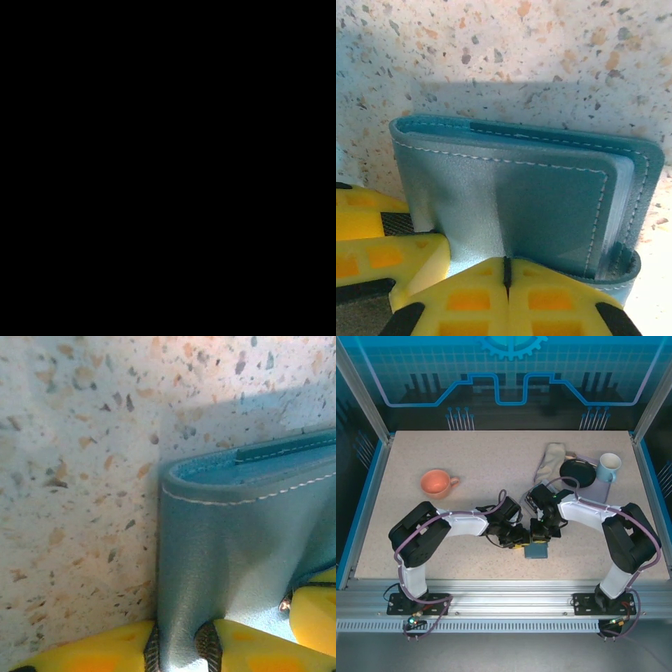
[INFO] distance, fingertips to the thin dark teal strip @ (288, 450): 2.4 in.
